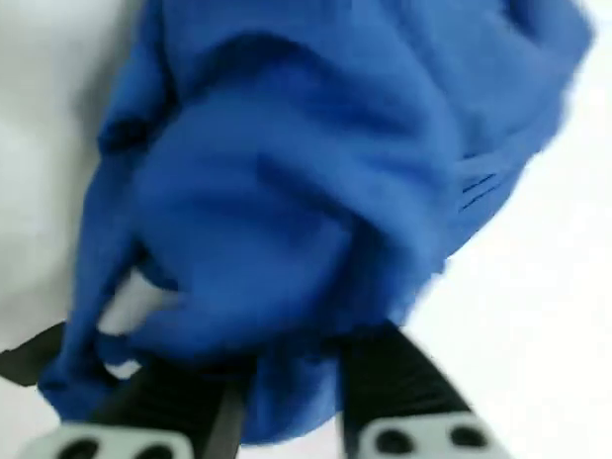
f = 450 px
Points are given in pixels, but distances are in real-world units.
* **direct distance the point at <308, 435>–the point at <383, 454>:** 151 millimeters.
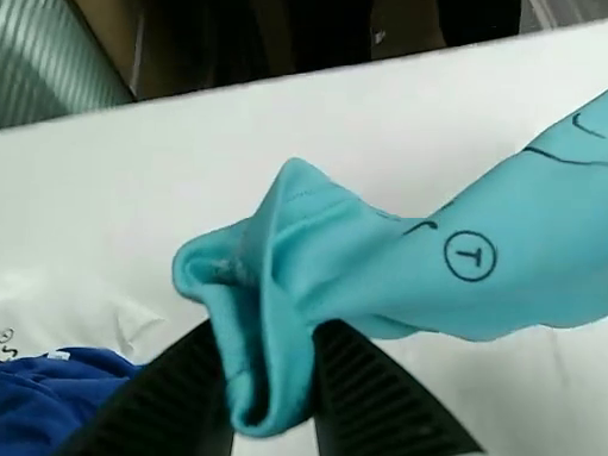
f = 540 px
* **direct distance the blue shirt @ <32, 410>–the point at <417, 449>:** 307 millimeters.
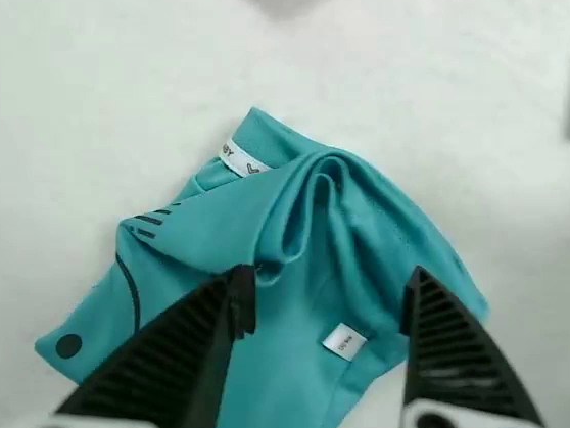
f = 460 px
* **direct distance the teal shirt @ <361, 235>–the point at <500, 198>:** 84 millimeters.
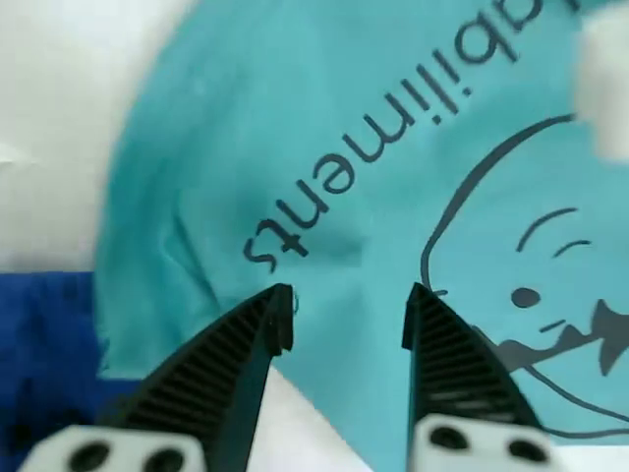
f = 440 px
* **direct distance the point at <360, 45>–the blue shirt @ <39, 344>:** 139 millimeters.
